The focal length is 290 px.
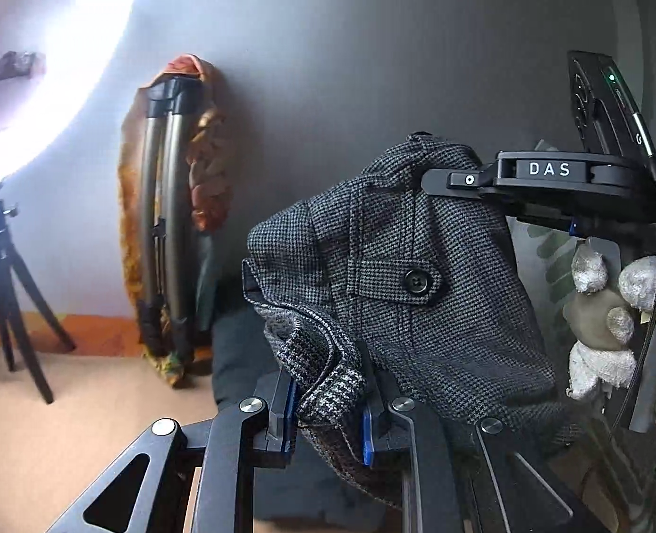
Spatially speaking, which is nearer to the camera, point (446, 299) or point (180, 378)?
point (446, 299)

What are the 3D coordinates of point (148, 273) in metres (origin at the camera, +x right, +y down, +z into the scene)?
(-0.181, 0.006, 0.248)

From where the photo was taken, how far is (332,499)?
162mm

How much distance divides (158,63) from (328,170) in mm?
236

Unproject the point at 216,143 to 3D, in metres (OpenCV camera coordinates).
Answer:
(-0.100, -0.112, 0.229)

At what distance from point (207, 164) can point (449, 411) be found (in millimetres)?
259

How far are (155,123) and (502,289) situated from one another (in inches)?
11.87

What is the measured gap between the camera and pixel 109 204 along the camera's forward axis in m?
0.240

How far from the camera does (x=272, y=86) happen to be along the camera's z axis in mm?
259

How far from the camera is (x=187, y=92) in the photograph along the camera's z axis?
0.187 meters

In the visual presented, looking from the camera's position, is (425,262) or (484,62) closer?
(425,262)

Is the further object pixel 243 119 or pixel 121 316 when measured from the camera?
pixel 121 316

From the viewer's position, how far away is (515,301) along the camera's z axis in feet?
0.498

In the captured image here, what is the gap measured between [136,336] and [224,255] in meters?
0.156

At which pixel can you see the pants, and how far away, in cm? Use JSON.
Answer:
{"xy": [407, 263], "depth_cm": 17.0}

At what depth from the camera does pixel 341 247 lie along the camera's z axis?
7.46 inches

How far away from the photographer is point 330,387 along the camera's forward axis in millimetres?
87

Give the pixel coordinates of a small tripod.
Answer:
(7,291)

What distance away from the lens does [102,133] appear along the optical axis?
20.3 centimetres
